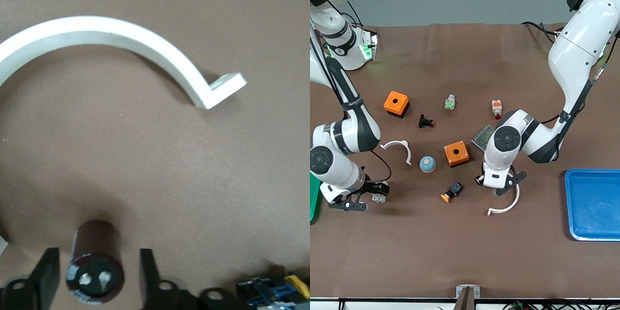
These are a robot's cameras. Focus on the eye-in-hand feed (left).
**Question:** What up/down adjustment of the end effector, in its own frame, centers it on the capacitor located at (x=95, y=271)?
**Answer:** up by 1.6cm

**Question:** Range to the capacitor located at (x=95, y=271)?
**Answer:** 13.2cm

